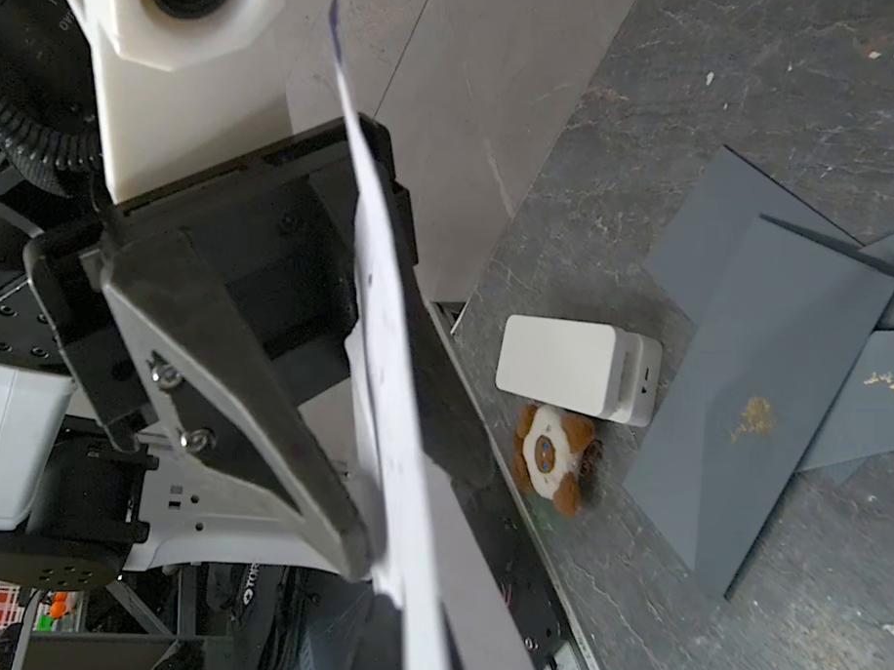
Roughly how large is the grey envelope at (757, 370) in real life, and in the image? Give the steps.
Physical span ≈ 22.0 cm
Opposite edges: (665, 537), (826, 247)
Apparent span = sqrt((826 - 665)^2 + (537 - 247)^2) = 332 px
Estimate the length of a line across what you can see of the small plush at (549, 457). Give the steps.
Physical span ≈ 7.1 cm
Opposite edges: (540, 495), (562, 411)
Apparent span = sqrt((562 - 540)^2 + (495 - 411)^2) = 87 px
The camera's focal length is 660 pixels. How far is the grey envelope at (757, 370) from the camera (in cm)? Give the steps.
Depth = focal length * physical span / apparent span = 660 * 22.0 / 332 = 43.7 cm
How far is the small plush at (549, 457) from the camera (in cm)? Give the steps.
Depth = focal length * physical span / apparent span = 660 * 7.1 / 87 = 53.9 cm
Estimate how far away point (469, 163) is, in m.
0.771
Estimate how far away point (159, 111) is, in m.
0.153
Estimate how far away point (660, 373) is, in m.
0.518
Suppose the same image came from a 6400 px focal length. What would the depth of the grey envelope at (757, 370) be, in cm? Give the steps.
Depth = focal length * physical span / apparent span = 6400 * 22.0 / 332 = 424.1 cm
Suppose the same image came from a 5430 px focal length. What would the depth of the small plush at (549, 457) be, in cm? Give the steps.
Depth = focal length * physical span / apparent span = 5430 * 7.1 / 87 = 443.1 cm
